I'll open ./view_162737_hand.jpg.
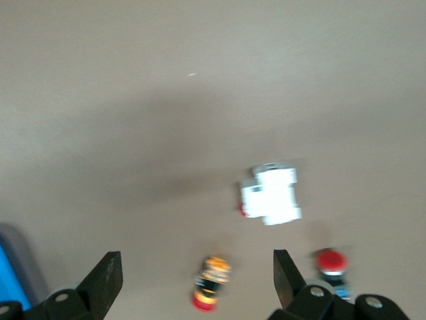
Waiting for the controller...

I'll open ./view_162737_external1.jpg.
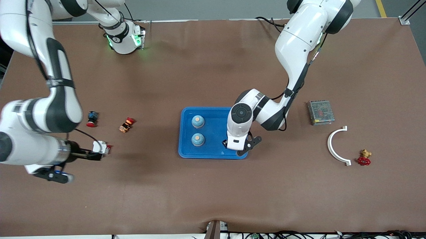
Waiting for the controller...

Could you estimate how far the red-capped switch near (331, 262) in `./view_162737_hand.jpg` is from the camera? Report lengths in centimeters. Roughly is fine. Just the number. 38
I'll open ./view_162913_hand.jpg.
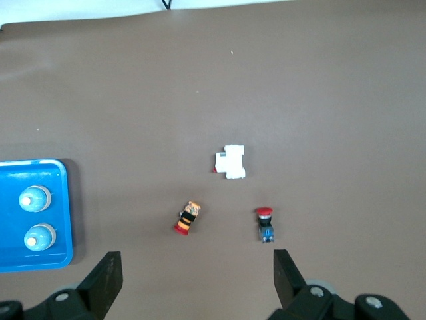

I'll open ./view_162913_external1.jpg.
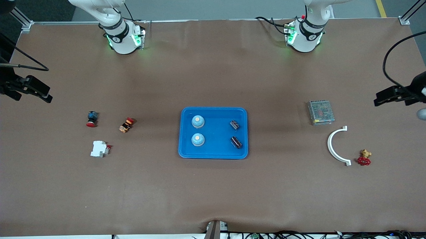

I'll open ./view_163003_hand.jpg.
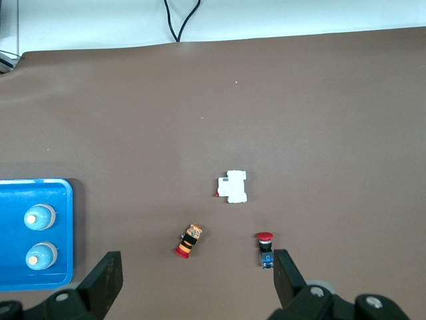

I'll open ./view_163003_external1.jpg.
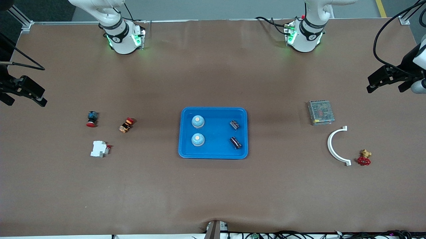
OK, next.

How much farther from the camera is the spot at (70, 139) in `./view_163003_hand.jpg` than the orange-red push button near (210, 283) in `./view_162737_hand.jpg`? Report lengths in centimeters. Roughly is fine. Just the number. 27
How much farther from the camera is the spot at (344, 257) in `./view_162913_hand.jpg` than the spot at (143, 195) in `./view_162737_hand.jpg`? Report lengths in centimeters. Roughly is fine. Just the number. 27
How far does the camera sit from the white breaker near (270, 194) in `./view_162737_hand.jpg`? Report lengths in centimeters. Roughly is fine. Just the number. 34
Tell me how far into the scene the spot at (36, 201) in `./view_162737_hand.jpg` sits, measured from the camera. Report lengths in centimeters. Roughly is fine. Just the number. 37
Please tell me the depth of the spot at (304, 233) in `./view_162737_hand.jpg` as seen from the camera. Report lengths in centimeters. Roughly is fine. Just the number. 39
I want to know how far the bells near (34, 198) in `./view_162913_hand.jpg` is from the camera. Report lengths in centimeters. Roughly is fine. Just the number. 60
